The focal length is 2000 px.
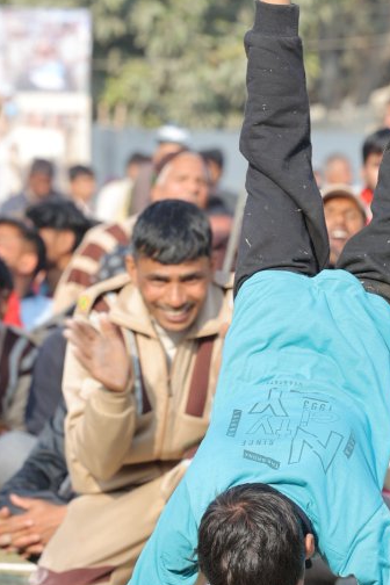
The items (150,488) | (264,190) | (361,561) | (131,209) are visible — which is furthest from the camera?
(131,209)

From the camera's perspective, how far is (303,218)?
546 centimetres

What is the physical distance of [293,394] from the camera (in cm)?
469

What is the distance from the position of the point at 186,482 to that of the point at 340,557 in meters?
0.39

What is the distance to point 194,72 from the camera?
29.8 m

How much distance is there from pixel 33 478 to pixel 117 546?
116 cm

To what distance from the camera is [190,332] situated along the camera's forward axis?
726 cm

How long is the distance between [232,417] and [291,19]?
4.68 ft

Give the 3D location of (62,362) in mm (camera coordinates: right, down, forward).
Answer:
(-662, 350, 9992)

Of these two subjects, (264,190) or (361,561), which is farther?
(264,190)

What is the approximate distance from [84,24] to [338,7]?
989 centimetres

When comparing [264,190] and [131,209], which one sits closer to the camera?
[264,190]

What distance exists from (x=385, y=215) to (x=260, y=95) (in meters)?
0.50

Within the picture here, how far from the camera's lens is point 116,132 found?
86.5 feet

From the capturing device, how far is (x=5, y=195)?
873 inches

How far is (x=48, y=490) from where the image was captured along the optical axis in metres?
8.40

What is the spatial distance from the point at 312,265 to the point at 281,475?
3.72 ft

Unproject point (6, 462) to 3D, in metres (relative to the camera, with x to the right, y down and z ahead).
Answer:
(-0.95, 0.85, 10.05)

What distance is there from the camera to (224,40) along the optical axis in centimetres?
3036

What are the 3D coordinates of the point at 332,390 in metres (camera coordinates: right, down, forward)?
(0.33, 0.23, 4.76)

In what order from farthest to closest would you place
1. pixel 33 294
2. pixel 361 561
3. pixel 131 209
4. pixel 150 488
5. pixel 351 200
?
pixel 131 209
pixel 33 294
pixel 351 200
pixel 150 488
pixel 361 561

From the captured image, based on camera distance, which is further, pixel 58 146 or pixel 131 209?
pixel 58 146

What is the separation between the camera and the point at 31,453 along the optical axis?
853 centimetres
